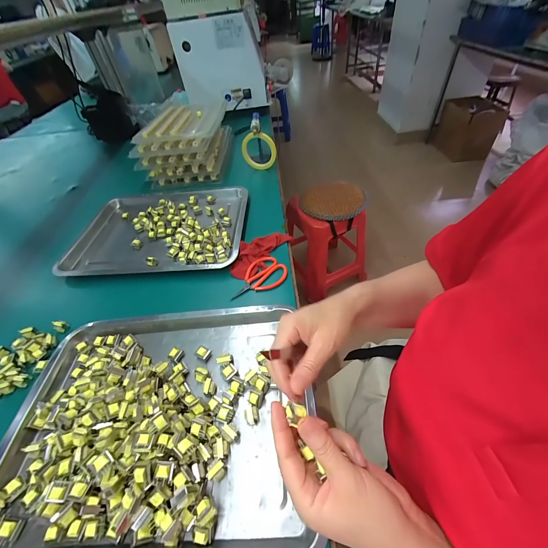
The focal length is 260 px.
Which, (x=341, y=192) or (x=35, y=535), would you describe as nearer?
(x=35, y=535)

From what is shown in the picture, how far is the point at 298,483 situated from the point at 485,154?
2.49 metres

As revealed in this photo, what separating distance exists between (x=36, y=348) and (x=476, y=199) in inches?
81.59

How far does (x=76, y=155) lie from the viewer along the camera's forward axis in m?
1.06

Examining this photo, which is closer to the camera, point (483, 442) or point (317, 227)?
point (483, 442)

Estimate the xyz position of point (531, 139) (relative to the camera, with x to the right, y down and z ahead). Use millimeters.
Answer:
(1384, -721, 1407)

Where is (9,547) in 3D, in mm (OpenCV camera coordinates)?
(-271, 280, 269)

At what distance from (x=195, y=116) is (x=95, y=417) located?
2.663 feet

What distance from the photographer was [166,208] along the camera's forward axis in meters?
0.66

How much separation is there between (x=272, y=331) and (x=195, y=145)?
0.53 m

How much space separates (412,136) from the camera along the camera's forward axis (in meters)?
2.11

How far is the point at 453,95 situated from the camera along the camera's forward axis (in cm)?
176.1

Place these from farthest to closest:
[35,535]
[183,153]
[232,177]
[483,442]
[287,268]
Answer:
[232,177] → [183,153] → [287,268] → [35,535] → [483,442]

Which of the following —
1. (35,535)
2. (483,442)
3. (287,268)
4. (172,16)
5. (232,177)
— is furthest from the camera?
(172,16)

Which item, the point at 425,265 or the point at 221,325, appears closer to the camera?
the point at 425,265

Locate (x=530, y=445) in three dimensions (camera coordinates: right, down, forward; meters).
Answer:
(0.150, 0.100, 0.153)

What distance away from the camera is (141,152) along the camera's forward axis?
27.04 inches

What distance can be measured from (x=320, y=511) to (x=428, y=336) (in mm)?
164

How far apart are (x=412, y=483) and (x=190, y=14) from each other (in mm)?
1319

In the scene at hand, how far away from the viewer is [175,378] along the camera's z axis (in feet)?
1.15

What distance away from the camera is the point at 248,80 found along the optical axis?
0.98m

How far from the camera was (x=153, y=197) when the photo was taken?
71.4cm

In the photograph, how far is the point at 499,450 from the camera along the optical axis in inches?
6.51
